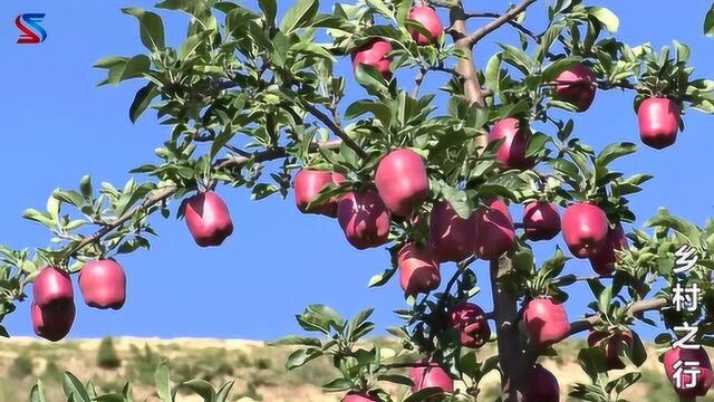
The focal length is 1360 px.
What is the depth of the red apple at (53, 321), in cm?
419.1
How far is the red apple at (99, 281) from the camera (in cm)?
413.7
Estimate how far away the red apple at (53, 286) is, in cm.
416.4
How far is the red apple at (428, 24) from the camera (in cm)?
444.1
